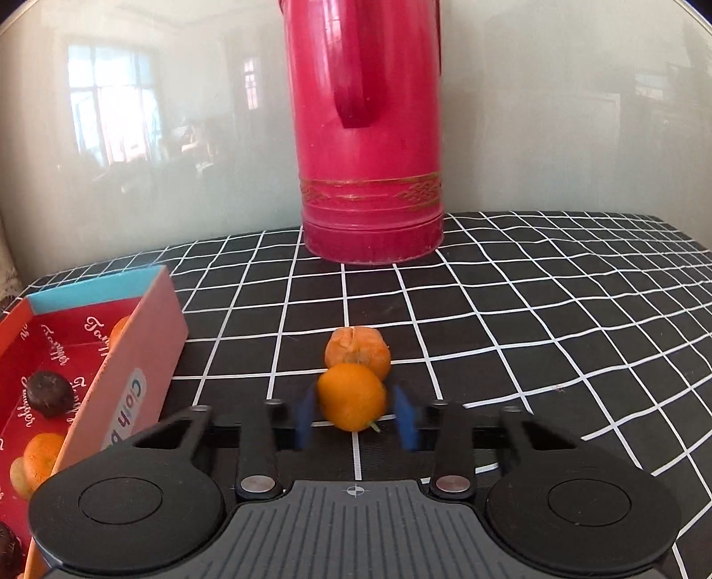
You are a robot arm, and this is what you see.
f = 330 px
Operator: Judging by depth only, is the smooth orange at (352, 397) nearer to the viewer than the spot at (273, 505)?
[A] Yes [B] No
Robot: B
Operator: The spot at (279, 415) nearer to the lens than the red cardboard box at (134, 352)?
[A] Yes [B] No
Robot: A
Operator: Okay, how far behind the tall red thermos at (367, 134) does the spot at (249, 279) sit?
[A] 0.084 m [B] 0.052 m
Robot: B
